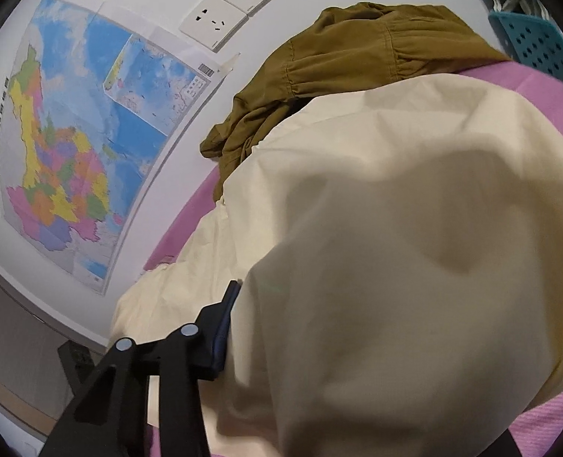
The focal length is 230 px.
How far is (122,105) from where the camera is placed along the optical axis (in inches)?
12.18

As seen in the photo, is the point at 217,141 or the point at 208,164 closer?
the point at 217,141

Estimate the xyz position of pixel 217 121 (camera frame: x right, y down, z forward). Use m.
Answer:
(-0.111, -0.189, 0.359)

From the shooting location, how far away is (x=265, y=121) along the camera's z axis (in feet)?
0.810

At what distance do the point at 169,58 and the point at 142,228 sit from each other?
0.402m

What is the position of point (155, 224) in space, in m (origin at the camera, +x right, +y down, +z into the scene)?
(-0.305, -0.012, 0.494)

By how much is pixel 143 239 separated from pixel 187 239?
0.496 feet

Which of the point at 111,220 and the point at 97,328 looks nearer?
the point at 111,220

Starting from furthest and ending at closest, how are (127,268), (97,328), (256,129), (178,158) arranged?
(97,328) → (127,268) → (178,158) → (256,129)

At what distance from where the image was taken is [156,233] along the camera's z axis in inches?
20.12

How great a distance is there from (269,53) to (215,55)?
89mm

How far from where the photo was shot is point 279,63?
0.186 metres

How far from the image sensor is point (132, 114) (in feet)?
1.069

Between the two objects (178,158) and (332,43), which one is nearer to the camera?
(332,43)

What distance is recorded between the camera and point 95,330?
3.169ft

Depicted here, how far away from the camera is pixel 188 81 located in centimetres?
30.6

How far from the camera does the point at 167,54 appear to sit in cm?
26.6

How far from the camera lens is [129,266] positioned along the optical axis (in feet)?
1.931

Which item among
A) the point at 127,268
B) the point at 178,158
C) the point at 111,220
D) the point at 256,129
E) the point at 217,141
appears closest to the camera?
the point at 256,129

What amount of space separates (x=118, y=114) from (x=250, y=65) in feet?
0.883

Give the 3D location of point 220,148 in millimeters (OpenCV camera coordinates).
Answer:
(-98, -130, 344)

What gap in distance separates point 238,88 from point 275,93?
0.164 meters

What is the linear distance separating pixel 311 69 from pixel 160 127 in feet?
1.037
